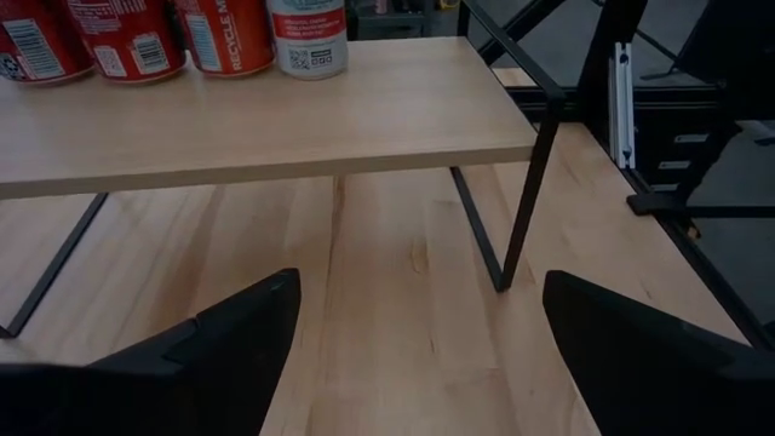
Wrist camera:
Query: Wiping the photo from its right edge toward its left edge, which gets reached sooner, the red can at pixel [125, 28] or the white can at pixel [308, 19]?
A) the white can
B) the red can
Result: A
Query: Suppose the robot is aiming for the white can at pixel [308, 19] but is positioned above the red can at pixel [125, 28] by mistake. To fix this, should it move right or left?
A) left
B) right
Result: B
